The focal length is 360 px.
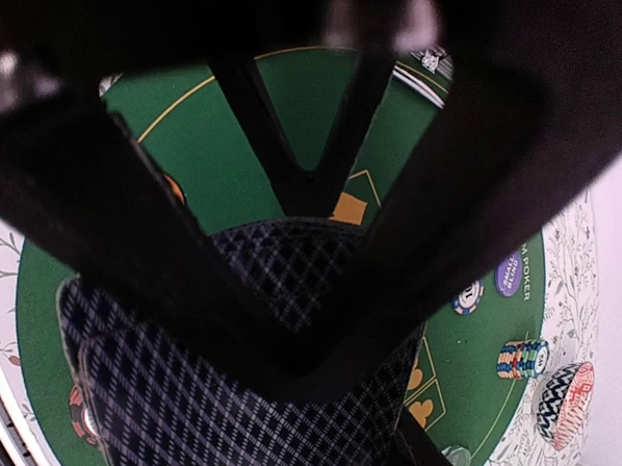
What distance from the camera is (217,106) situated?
19.5 centimetres

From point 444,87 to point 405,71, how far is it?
4.9cm

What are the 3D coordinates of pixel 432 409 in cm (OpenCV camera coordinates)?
(10.5, 15.1, 26.7)

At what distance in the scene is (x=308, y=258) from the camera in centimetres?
6.5

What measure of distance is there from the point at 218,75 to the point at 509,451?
0.489m

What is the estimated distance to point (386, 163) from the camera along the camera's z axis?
0.811 feet

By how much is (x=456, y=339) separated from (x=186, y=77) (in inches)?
11.19

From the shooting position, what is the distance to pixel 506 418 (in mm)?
324

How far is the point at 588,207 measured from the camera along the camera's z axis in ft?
1.422

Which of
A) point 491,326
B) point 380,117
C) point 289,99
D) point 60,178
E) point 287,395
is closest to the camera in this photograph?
point 60,178

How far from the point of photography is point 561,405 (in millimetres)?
293

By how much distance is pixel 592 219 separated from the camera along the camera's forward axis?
0.441 meters

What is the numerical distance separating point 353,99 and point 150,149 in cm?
12.9

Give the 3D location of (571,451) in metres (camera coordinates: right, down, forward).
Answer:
(0.496, 0.414, 0.455)

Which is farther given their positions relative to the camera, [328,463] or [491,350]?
[491,350]

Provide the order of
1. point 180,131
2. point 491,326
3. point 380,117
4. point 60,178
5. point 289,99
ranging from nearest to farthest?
point 60,178 < point 180,131 < point 289,99 < point 380,117 < point 491,326

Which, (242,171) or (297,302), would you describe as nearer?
(297,302)

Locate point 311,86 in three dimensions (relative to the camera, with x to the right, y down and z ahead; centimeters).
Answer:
(0.1, -9.7, 22.2)

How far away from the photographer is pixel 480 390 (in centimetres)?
29.7

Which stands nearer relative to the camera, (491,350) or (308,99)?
(308,99)

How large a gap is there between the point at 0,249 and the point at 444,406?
1.140ft

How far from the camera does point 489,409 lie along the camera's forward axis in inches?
12.06
